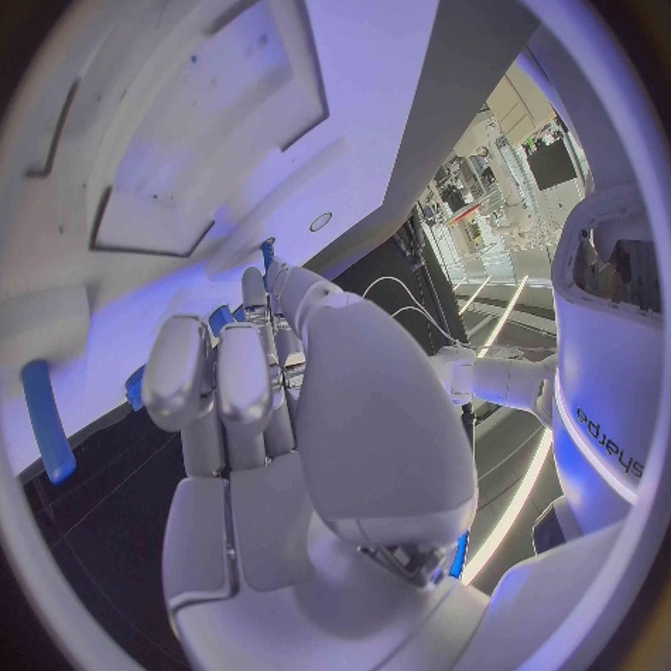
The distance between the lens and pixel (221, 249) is 0.099m.
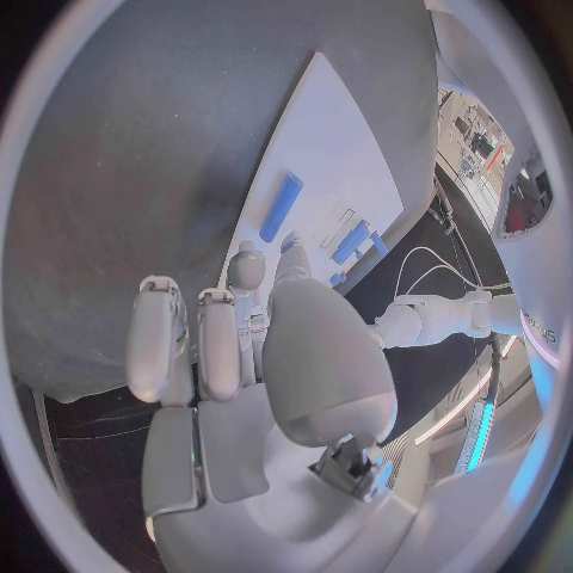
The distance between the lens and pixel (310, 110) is 0.082m.
